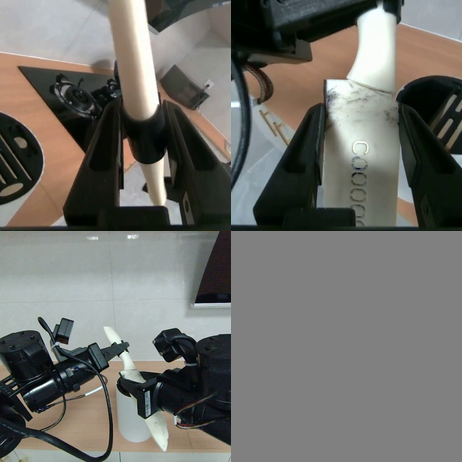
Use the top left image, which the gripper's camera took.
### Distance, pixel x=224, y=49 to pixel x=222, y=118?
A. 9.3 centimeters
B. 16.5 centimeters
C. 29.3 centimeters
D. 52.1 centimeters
D

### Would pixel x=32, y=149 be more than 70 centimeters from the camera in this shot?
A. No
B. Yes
A

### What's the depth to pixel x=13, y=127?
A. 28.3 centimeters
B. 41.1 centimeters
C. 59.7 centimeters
A

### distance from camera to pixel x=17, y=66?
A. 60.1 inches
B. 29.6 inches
B

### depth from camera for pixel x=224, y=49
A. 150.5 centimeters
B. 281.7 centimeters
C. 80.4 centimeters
A

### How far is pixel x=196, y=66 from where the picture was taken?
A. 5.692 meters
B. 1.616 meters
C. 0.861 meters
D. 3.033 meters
B

